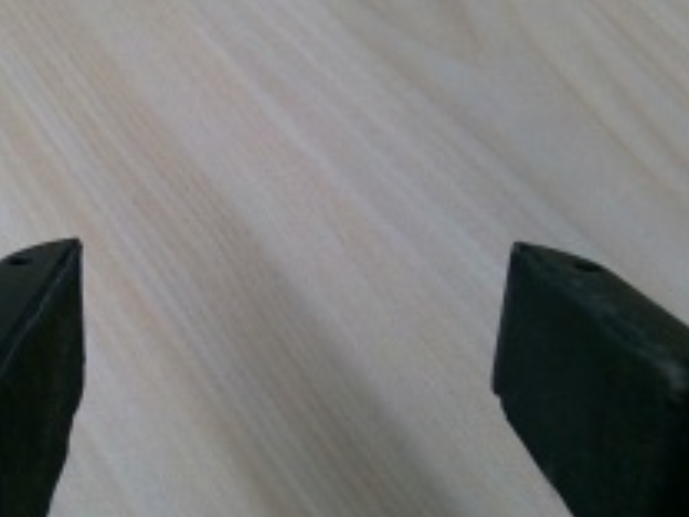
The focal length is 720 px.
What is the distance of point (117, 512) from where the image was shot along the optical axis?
6.08 inches

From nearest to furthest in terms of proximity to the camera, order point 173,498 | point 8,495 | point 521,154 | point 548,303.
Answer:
point 8,495 → point 548,303 → point 173,498 → point 521,154

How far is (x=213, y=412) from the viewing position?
0.531 ft

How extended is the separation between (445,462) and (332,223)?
0.195ft

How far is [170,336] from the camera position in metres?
0.166

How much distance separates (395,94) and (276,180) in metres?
0.038

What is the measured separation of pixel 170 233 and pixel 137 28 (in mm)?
60

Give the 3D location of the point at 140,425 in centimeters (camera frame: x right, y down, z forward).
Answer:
(-4.6, 3.8, 16.0)

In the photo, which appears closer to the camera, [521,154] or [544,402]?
[544,402]

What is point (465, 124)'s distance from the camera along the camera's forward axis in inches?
7.31

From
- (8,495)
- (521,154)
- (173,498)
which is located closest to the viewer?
(8,495)

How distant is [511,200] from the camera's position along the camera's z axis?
181 mm

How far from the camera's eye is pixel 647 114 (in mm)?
190

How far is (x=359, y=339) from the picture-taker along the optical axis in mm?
169

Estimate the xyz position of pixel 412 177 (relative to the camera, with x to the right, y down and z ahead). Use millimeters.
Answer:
(16, -20, 181)

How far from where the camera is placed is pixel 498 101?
0.617 ft

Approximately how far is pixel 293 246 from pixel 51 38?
0.291 ft

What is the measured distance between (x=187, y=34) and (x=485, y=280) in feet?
0.325

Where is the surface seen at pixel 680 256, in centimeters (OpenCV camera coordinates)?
(7.6, -0.1, 18.1)

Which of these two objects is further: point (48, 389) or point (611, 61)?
point (611, 61)

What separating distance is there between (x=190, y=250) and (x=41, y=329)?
0.305 ft

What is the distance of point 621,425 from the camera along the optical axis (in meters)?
0.080
